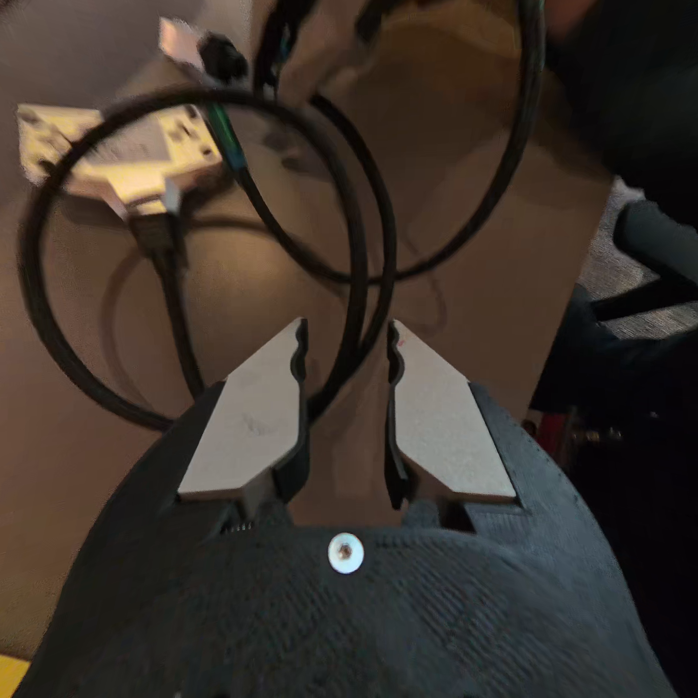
Checking: how far is the dark chair @ column 642, row 245 from my camera right now, in cm?
=> 33.1 centimetres
Order the spot at pixel column 297, row 418 and the spot at pixel column 588, row 67 by distance to the camera: which is closest?
=> the spot at pixel column 297, row 418
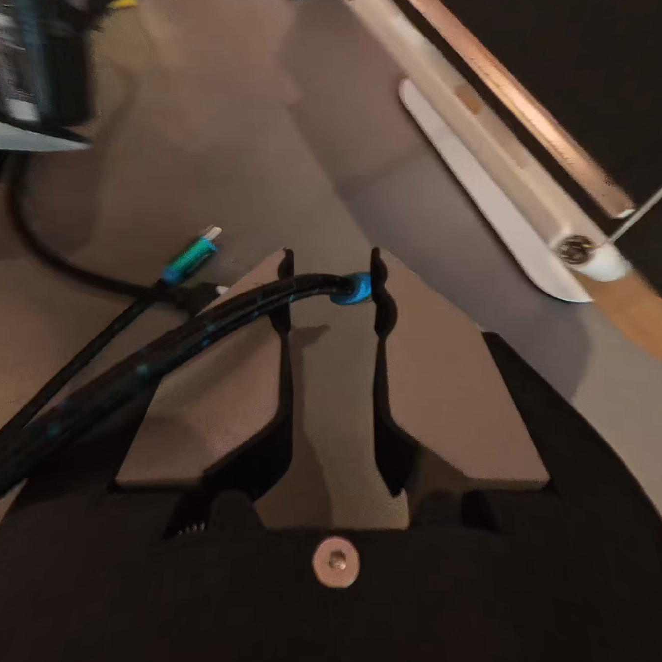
Checking: how far is the spot at pixel column 461, row 269 from my camera right now, in cm?
=> 25.3 centimetres
Order the spot at pixel column 621, row 241 and the spot at pixel column 380, row 380 by distance to the camera: which is closest?
=> the spot at pixel column 380, row 380
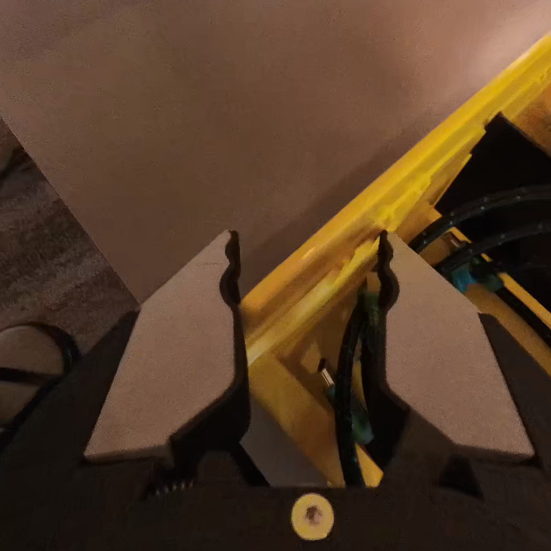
Checking: how far is the spot at pixel column 256, row 343 from my camera right now, in cm?
=> 12.1 centimetres
Order the spot at pixel column 339, row 390 and the spot at pixel column 258, row 63 by distance to the camera: which is closest?
=> the spot at pixel column 339, row 390
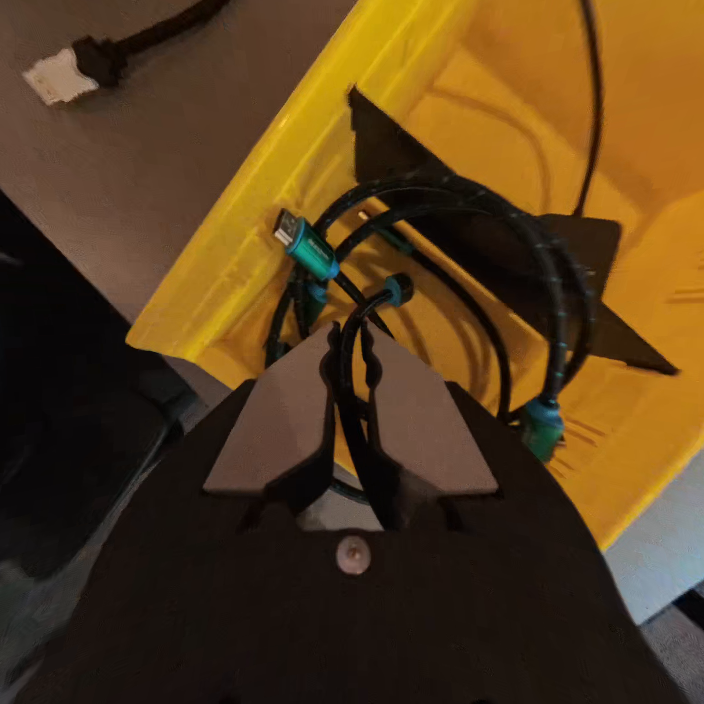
Checking: how far is the yellow bin @ column 236, row 244 from my camera right now, in cm?
=> 13.1 centimetres
Order the spot at pixel column 103, row 195 and the spot at pixel column 511, row 466 by distance to the camera: which is closest?
=> the spot at pixel column 511, row 466
